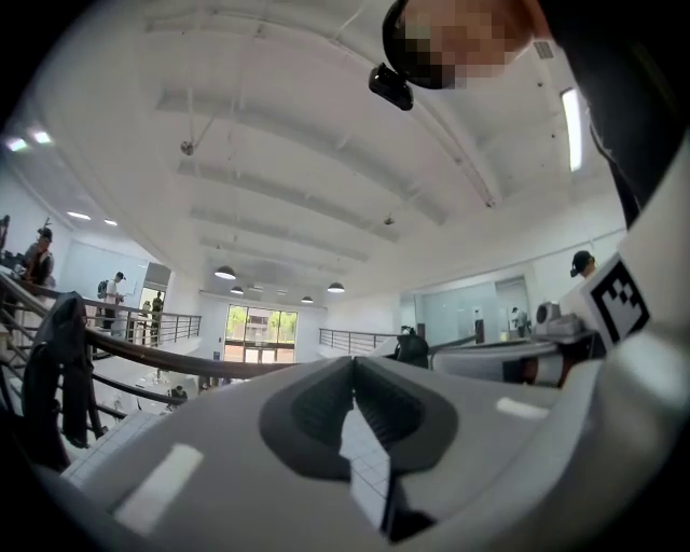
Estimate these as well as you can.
Is the point at (x=360, y=180) nearer the camera than the point at (x=356, y=215) is? Answer: yes
Is the point at (x=268, y=178) nearer the camera than the point at (x=250, y=208) is? Answer: yes
Is the point at (x=417, y=347) nearer the camera than the point at (x=321, y=183) is? Answer: yes
